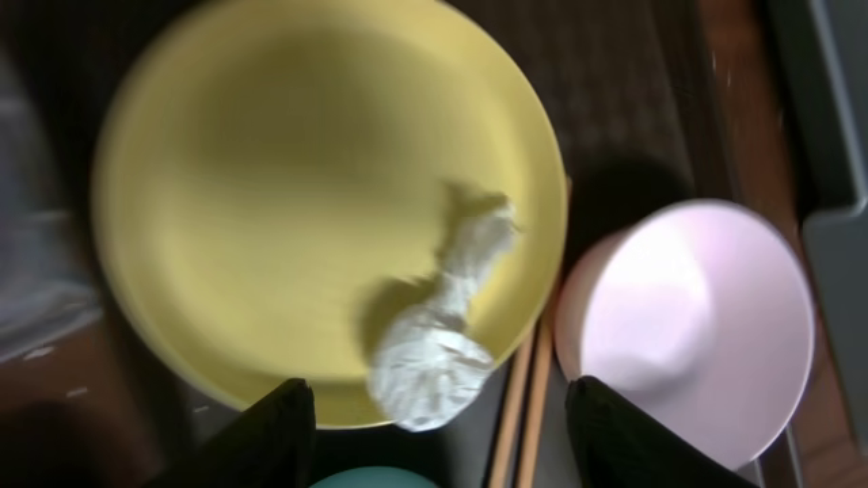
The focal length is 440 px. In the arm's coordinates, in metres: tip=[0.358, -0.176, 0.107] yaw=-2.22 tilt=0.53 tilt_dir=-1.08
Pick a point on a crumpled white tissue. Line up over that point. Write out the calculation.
Crumpled white tissue: at (434, 344)
Spot straight below the gripper: (381, 328)
Offset right in the image ~ 0.020 m
Offset up in the image ~ -0.005 m
Image right, in the arm's axes = (cos(yaw), sin(yaw)) = (cos(-2.22), sin(-2.22)) = (-0.605, -0.797)
Image up, in the arm's axes = (-sin(yaw), cos(yaw)) = (0.797, -0.605)
Move = offset right * image right + offset up * image up = 0.020 * (-0.605, -0.797) + (-0.005) * (0.797, -0.605) = (-0.016, -0.013) m
Goal = tip + move = (0.358, -0.176) + (-0.016, -0.013) = (0.342, -0.189) m
Distance to move = sqrt((-0.016)**2 + (-0.013)**2) = 0.021 m
Lined up before the move (within 0.02 m)? 0.021 >= 0.02, so no
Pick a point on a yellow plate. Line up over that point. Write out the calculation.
Yellow plate: at (271, 176)
Spot straight below the gripper: (381, 328)
Offset right in the image ~ -0.047 m
Offset up in the image ~ 0.065 m
Image right, in the arm's axes = (cos(yaw), sin(yaw)) = (cos(-2.22), sin(-2.22)) = (-0.605, -0.797)
Image up, in the arm's axes = (-sin(yaw), cos(yaw)) = (0.797, -0.605)
Move = offset right * image right + offset up * image up = -0.047 * (-0.605, -0.797) + 0.065 * (0.797, -0.605) = (0.080, -0.002) m
Goal = tip + move = (0.358, -0.176) + (0.080, -0.002) = (0.438, -0.178) m
Distance to move = sqrt(0.080**2 + (-0.002)**2) = 0.080 m
Lined up before the move (within 0.02 m)? 0.080 >= 0.02, so no
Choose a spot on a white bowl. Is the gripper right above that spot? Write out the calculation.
White bowl: at (692, 326)
Spot straight below the gripper: (381, 328)
Offset right in the image ~ 0.170 m
Offset up in the image ~ -0.005 m
Image right, in the arm's axes = (cos(yaw), sin(yaw)) = (cos(-2.22), sin(-2.22)) = (-0.605, -0.797)
Image up, in the arm's axes = (-sin(yaw), cos(yaw)) = (0.797, -0.605)
Move = offset right * image right + offset up * image up = 0.170 * (-0.605, -0.797) + (-0.005) * (0.797, -0.605) = (-0.107, -0.132) m
Goal = tip + move = (0.358, -0.176) + (-0.107, -0.132) = (0.251, -0.308) m
Distance to move = sqrt((-0.107)**2 + (-0.132)**2) = 0.170 m
Lined up (within 0.02 m)? 0.170 >= 0.02, so no
